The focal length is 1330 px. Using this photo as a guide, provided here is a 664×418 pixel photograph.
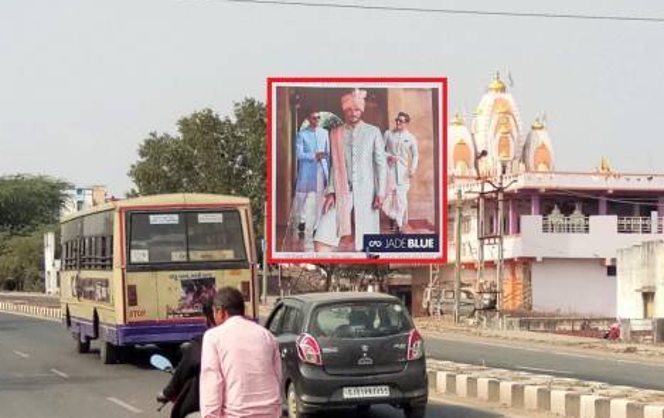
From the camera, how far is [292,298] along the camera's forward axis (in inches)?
666

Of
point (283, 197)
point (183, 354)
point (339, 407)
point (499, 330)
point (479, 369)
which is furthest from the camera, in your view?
point (499, 330)

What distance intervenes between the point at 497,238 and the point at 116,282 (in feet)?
123

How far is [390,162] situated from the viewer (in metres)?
34.5

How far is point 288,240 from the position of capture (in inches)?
1352

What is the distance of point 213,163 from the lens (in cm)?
6885

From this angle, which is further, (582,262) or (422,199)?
(582,262)

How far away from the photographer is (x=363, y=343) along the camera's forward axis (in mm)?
15811

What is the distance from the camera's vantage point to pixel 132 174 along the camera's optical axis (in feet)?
227

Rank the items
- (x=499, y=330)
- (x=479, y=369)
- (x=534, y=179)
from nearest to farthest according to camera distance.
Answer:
1. (x=479, y=369)
2. (x=499, y=330)
3. (x=534, y=179)

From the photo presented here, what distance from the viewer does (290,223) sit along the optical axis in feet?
112

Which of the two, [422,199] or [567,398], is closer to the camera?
[567,398]

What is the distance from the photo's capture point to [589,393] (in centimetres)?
1772

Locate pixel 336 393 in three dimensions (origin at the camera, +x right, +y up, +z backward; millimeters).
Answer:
(50, -2157, -15637)

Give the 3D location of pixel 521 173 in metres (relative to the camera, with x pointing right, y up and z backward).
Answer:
(9.06, 1.69, -63.55)

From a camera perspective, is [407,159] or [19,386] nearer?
[19,386]

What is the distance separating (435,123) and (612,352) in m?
8.10

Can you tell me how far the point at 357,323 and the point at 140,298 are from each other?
34.7ft

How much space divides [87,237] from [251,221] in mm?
5337

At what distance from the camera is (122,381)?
2380 centimetres

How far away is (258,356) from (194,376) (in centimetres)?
70

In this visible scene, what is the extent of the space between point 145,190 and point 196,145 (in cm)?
351

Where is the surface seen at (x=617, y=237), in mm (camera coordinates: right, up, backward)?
(13567, -1344, -63082)
